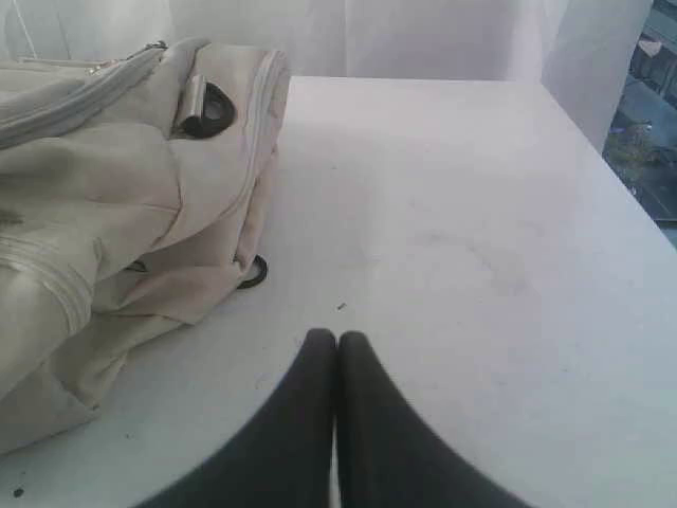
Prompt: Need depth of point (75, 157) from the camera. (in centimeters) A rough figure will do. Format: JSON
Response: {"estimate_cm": 23}

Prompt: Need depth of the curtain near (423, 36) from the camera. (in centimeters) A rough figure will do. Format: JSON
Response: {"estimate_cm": 72}

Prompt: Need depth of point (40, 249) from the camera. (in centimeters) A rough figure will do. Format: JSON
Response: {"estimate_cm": 22}

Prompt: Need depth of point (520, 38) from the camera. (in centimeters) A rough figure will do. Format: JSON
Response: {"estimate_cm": 71}

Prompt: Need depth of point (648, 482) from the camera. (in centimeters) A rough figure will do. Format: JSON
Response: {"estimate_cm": 26}

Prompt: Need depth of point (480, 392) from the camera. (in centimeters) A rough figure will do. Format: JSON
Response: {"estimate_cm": 30}

